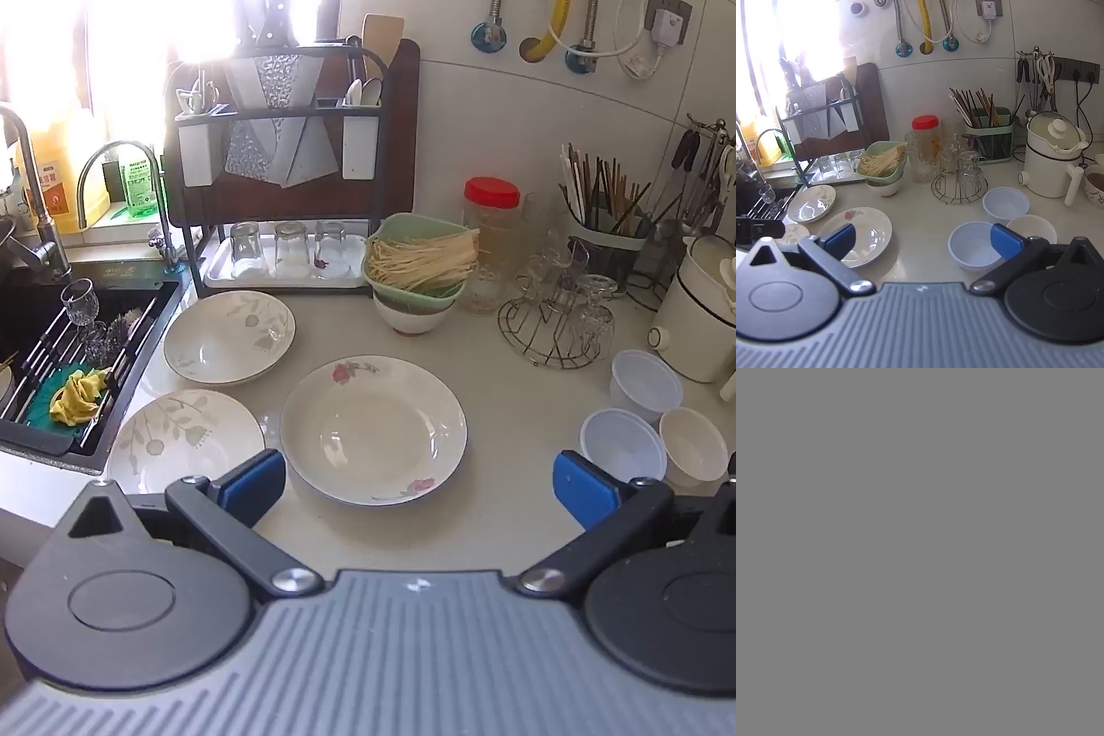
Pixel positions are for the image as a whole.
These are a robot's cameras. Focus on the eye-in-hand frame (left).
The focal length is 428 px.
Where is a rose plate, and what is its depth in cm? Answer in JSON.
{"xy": [373, 429], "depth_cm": 48.7}
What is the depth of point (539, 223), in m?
0.678
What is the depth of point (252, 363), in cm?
54.2
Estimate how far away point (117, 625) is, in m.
0.039
